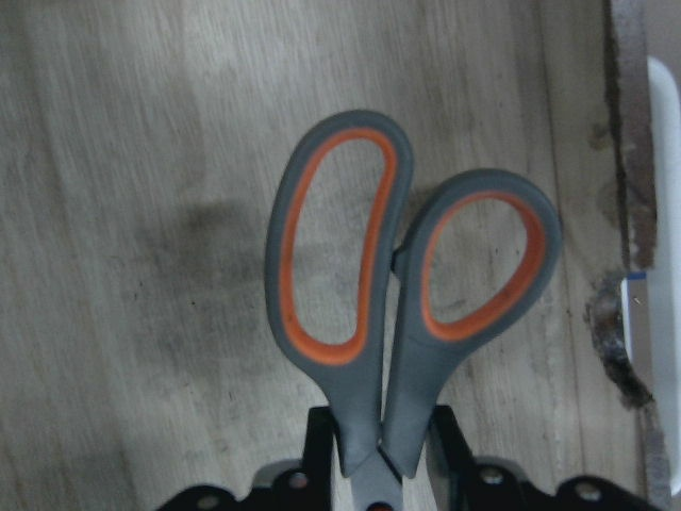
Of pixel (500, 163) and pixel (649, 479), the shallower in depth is pixel (649, 479).
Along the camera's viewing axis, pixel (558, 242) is 127 mm out.
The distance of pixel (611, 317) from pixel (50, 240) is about 197 mm.
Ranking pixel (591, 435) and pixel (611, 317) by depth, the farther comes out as pixel (591, 435).
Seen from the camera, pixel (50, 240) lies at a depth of 176 mm.
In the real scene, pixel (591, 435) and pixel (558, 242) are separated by 111 mm, point to point.
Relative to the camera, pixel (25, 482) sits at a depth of 190 mm.
